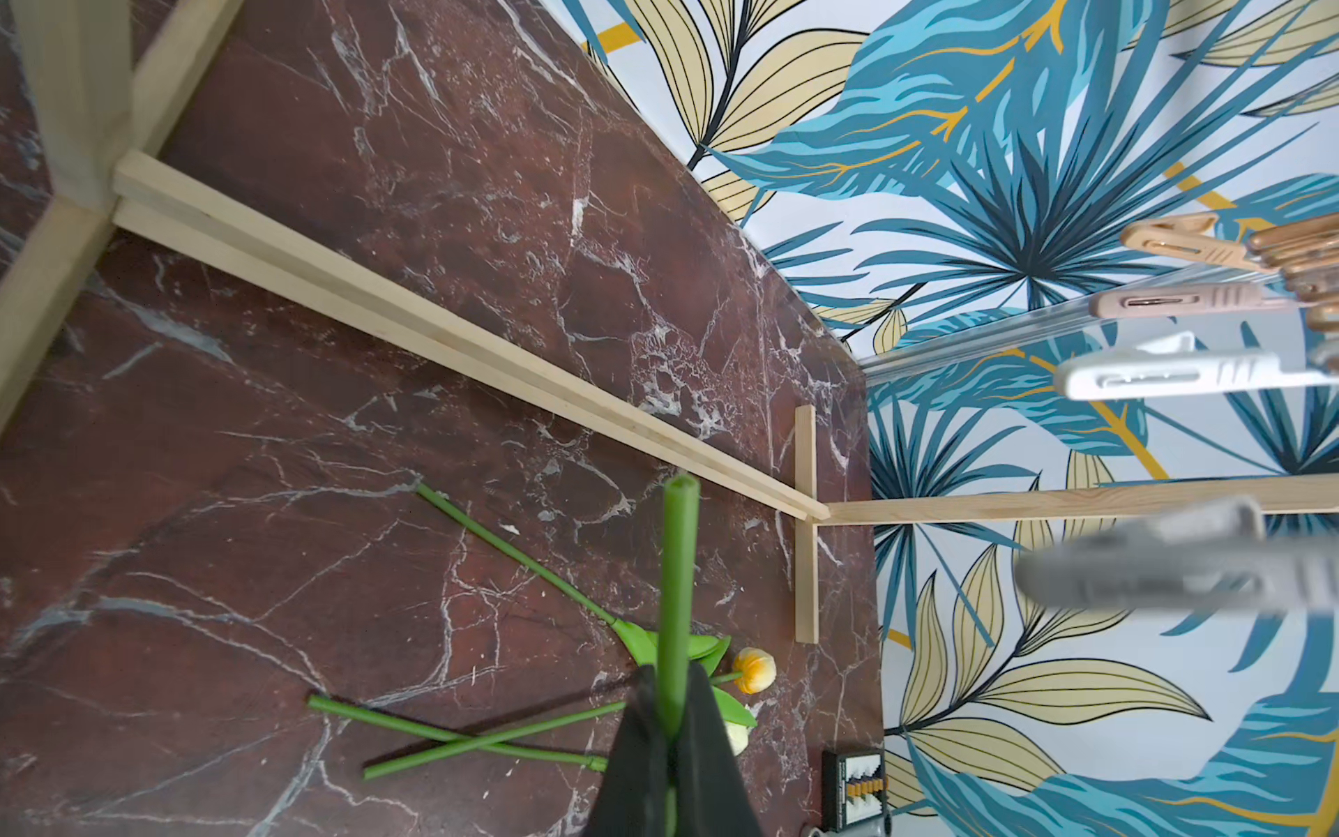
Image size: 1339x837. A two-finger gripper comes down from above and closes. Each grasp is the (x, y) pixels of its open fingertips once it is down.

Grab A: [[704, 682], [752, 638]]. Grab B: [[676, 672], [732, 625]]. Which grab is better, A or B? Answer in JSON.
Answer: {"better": "A", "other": "misses"}

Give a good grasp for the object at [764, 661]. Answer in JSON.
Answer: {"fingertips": [[726, 642], [739, 697]]}

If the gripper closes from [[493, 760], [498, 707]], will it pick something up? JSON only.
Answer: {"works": true}

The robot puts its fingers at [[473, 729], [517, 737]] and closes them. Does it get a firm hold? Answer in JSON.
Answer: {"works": false, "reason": "too_narrow"}

